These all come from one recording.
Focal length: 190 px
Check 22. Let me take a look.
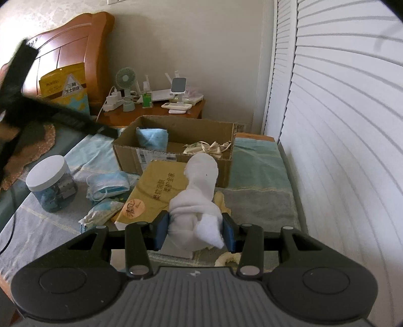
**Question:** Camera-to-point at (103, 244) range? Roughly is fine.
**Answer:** I'd say 70 mm.

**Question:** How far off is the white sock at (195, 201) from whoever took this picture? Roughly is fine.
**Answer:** The depth is 138 mm.

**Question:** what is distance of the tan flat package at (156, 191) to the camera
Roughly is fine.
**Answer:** About 244 mm.

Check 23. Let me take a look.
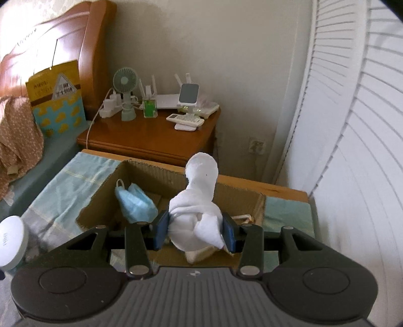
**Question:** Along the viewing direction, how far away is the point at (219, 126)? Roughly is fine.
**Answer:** Estimated at 881 mm.

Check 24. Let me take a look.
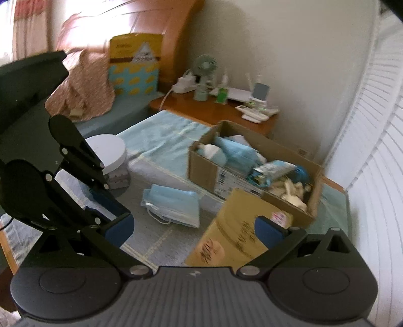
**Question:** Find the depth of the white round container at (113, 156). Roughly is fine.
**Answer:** Around 264 mm.

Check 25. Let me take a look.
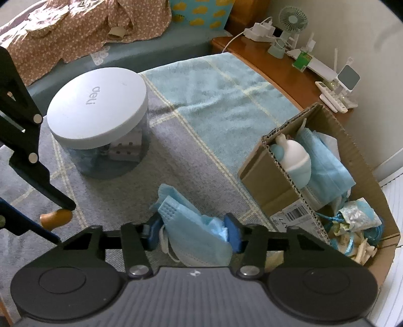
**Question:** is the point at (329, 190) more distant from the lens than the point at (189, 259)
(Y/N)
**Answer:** Y

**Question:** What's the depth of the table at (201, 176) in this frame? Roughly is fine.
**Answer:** Its depth is about 199 mm.

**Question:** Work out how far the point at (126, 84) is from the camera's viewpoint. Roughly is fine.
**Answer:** Maybe 152 mm.

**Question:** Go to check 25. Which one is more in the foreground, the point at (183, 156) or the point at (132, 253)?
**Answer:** The point at (132, 253) sits closer.

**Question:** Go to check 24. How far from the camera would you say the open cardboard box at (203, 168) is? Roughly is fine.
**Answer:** Around 299 mm.

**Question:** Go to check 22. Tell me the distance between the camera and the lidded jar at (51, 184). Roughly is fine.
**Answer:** About 261 mm.

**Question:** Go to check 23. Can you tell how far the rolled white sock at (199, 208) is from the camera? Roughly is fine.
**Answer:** Roughly 132 mm.

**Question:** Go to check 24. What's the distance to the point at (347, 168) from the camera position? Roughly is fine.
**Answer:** I'd estimate 499 mm.

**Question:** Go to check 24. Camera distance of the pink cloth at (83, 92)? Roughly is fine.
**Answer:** Around 646 mm.

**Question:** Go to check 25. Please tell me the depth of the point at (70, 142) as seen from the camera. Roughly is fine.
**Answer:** That's 123 mm.

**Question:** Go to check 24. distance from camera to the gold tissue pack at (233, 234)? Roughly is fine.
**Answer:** 200 mm or so.

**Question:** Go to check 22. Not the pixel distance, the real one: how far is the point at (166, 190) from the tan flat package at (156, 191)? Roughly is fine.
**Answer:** They're about 13 mm apart.

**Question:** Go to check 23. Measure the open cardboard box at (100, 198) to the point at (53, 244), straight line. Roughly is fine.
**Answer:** It comes to 141 mm.

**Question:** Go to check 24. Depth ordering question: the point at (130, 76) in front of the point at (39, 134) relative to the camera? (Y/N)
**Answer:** N

